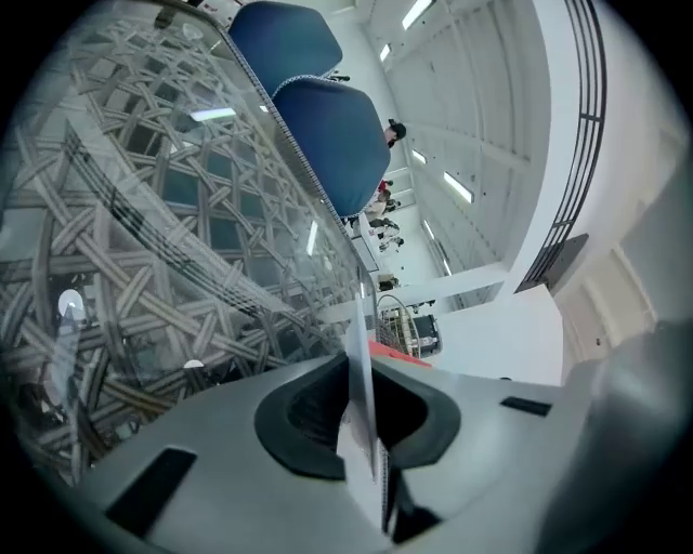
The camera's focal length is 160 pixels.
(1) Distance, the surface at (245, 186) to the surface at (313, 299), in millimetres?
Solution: About 130 mm.
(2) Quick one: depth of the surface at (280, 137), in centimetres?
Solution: About 18.1 cm.
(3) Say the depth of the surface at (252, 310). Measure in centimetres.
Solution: About 10.1 cm.
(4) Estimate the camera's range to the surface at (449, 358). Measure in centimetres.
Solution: About 229.5 cm.
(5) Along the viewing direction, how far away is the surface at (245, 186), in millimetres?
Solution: About 118 mm.
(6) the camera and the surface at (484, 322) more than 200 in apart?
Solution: No.
